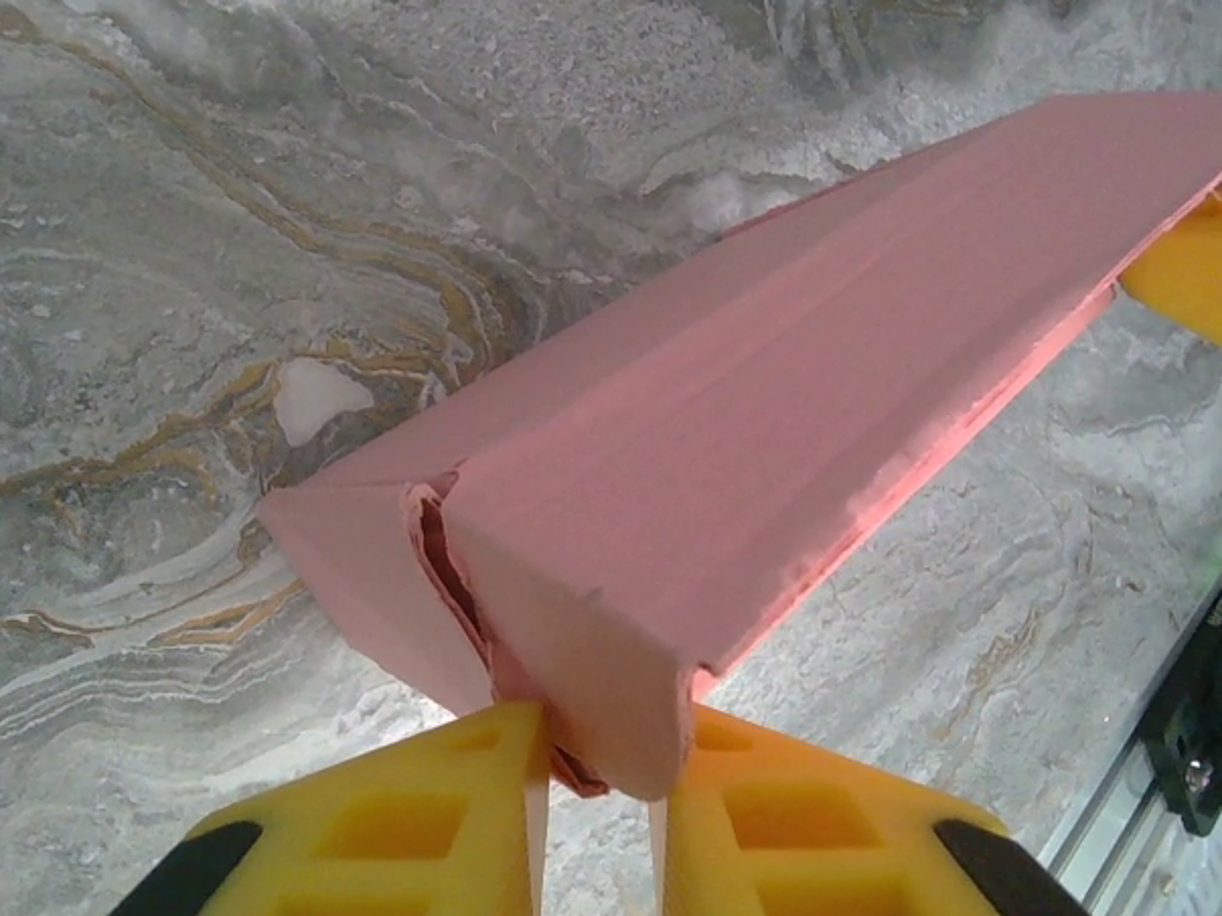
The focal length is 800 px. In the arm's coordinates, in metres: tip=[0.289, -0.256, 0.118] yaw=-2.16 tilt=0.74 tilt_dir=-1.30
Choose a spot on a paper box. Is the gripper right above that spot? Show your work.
Paper box: at (777, 446)
Spot straight below the gripper: (594, 746)
Error right in the picture ≈ 0.013 m
Error up in the picture ≈ 0.034 m
Picture right, in the arm's axes = (cos(yaw), sin(yaw)) = (cos(-2.16), sin(-2.16)) = (-0.556, -0.831)
Picture up, in the arm's axes = (-sin(yaw), cos(yaw)) = (0.831, -0.556)
Move = error right × picture right + error up × picture up = 0.013 × (-0.556, -0.831) + 0.034 × (0.831, -0.556) = (0.021, -0.030) m
New position = tip + move = (0.289, -0.256) + (0.021, -0.030) = (0.310, -0.286) m
Length of the move = √(0.021² + (-0.030)²) = 0.037 m
Lined up (within 0.02 m)? 0.037 ≥ 0.02, so no
